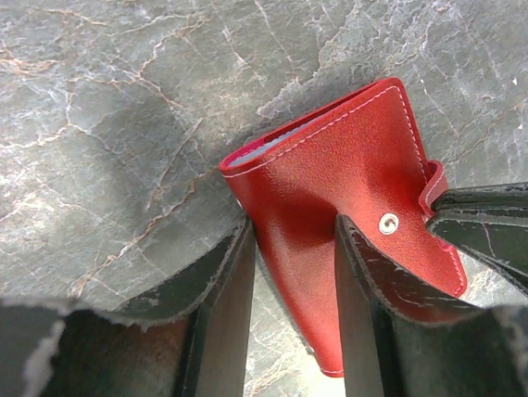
Measured at the fingertips, my distance to the wallet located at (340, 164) is 3 cm.
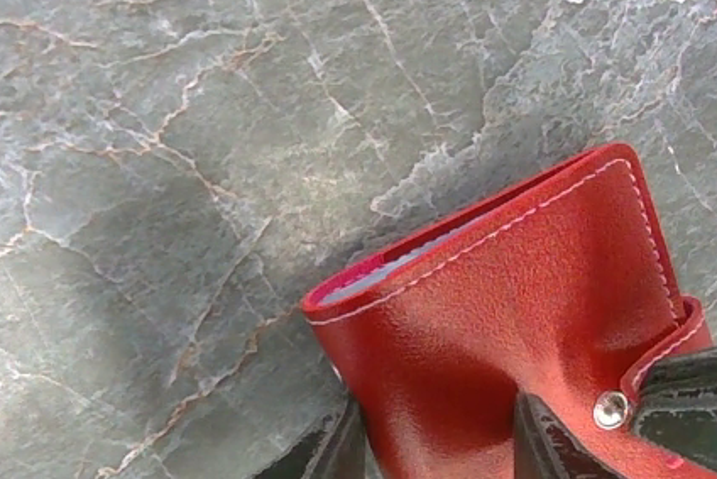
Measured at the fingertips, my distance to the wallet is 3 cm.
